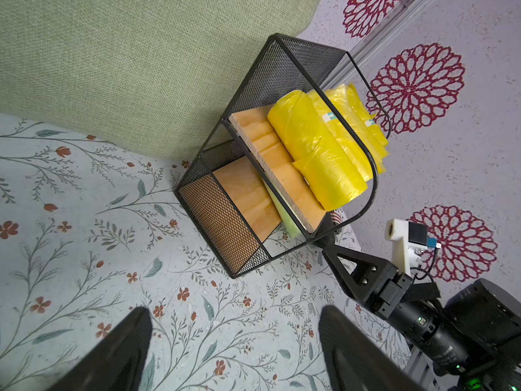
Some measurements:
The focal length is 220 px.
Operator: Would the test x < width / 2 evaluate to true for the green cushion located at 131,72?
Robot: Yes.
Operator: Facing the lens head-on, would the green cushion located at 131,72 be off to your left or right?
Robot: Right.
